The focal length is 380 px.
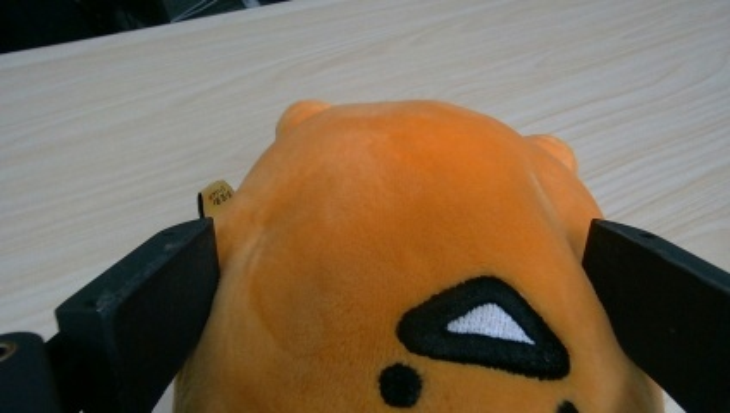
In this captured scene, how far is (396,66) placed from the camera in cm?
28.3

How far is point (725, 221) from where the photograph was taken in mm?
199

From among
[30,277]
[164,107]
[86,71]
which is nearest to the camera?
[30,277]

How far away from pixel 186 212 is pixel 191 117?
79mm

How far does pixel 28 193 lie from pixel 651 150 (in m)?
0.365

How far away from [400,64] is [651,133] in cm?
17.6

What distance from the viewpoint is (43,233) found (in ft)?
0.611

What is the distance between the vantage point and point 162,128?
0.774 ft

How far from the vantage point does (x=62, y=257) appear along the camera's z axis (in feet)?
0.586

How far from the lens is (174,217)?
0.193m

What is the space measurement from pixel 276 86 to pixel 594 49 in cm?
25.8

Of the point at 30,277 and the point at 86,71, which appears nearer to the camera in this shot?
the point at 30,277

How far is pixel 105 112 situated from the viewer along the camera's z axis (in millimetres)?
244

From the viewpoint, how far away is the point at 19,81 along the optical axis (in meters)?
0.264

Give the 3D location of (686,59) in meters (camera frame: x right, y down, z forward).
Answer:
(0.257, -0.118, 0.297)

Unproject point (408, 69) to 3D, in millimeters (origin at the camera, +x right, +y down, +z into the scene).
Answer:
(33, -103, 281)

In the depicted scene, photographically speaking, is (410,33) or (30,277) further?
(410,33)

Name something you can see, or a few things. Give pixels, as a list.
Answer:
- toy (405, 258)
- small yellow tag (214, 198)
